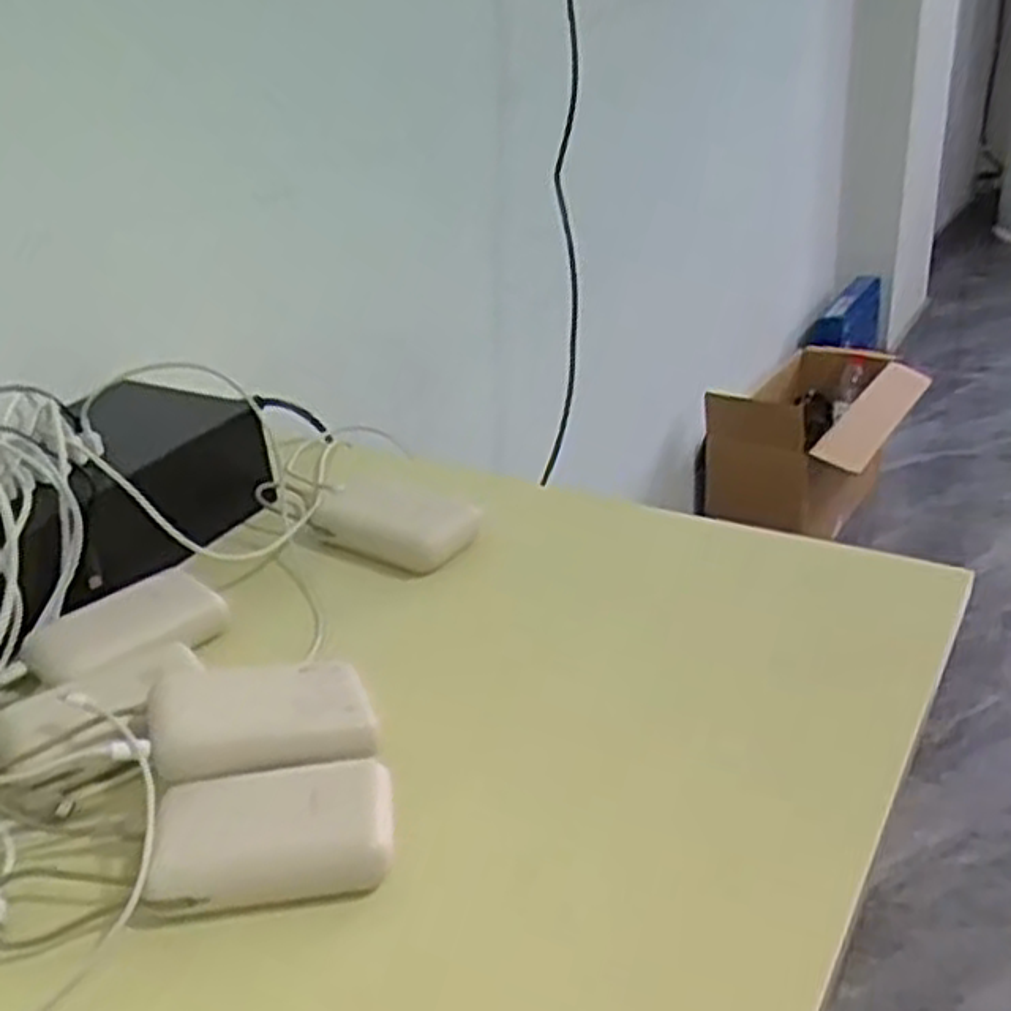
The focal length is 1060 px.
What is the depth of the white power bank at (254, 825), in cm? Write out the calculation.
Edge pixels: (151, 856), (394, 825)
Actual size ≈ 10.6 cm
Size in pixels = √((394 − 151)² + (856 − 825)²) = 245 px
Distance from the camera = focal length × actual size / size in pixels = 1060 × 10.6 / 245 = 45.9 cm
